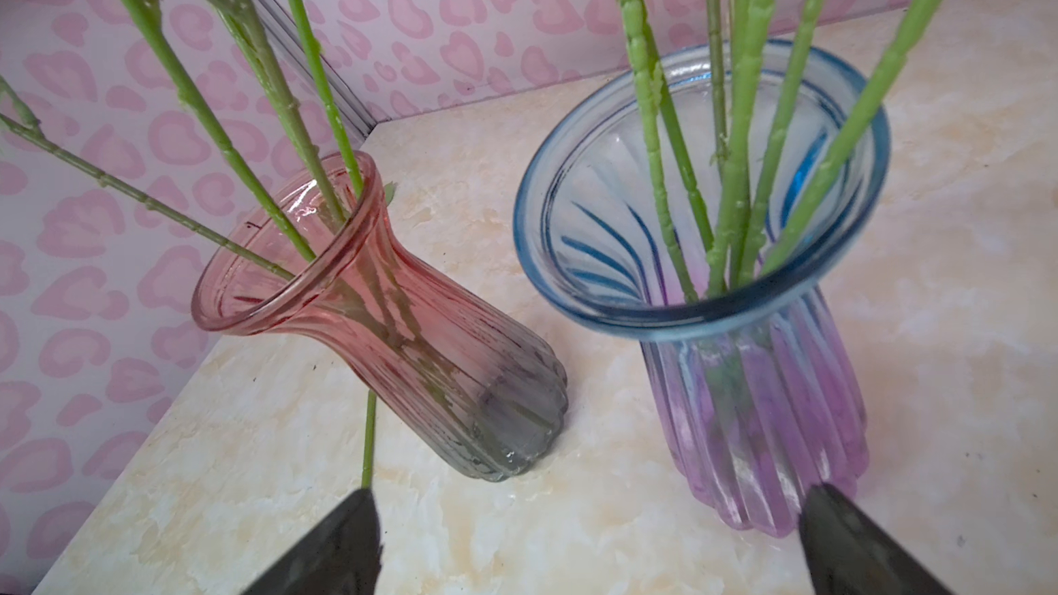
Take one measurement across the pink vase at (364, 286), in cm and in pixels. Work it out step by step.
True size: about 21.9 cm
Endpoints: (246, 220), (566, 398)
Size in pixels = sqrt((566 - 246)^2 + (398 - 220)^2) = 366 px
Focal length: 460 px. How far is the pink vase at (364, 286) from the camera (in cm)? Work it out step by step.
Depth = focal length * true size / size in pixels = 460 * 21.9 / 366 = 27.5 cm
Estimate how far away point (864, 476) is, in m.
0.25
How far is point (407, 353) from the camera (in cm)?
24.3
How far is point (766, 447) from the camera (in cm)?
18.2
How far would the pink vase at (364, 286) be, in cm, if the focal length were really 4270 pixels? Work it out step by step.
Depth = focal length * true size / size in pixels = 4270 * 21.9 / 366 = 255.5 cm
